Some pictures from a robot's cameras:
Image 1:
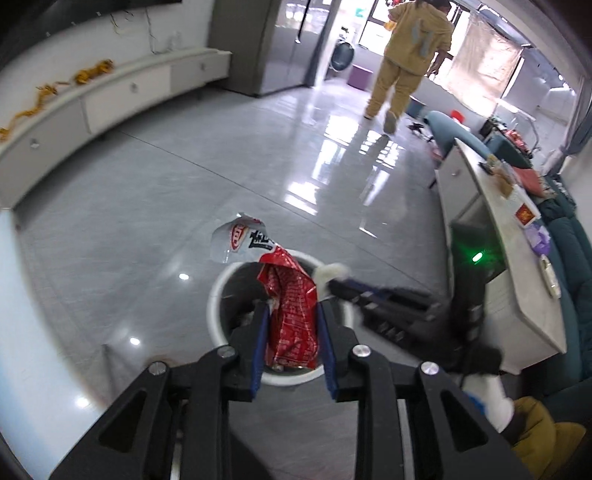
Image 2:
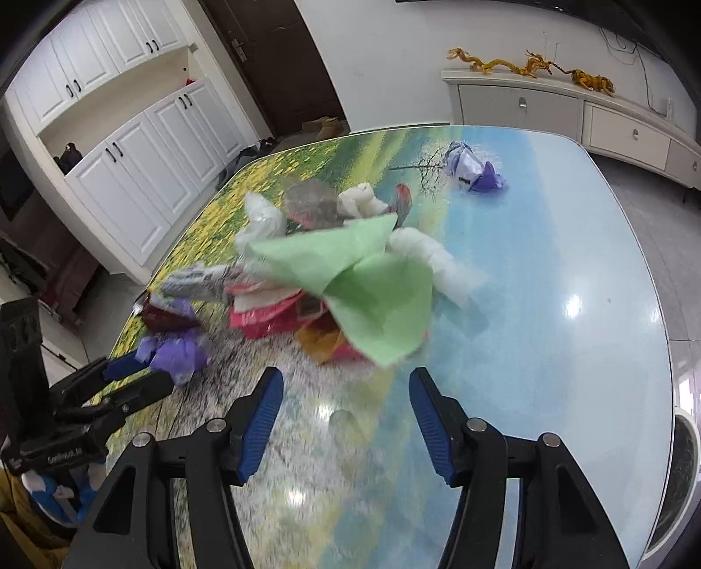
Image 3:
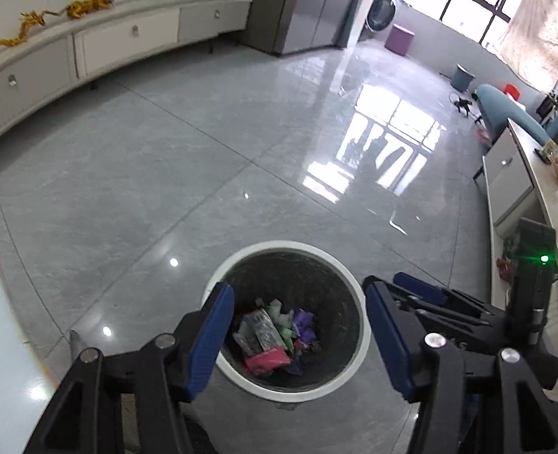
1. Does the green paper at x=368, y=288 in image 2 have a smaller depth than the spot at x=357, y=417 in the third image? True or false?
true
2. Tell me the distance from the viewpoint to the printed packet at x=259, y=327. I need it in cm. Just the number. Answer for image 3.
47.8
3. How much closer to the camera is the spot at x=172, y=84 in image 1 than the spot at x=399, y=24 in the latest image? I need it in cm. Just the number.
153.0
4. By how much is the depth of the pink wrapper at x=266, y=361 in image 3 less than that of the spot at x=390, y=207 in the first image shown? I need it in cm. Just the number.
67.6
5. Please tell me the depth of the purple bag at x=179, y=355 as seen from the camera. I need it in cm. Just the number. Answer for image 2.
16.3
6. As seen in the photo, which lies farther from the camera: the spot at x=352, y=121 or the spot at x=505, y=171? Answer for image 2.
spot at x=352, y=121
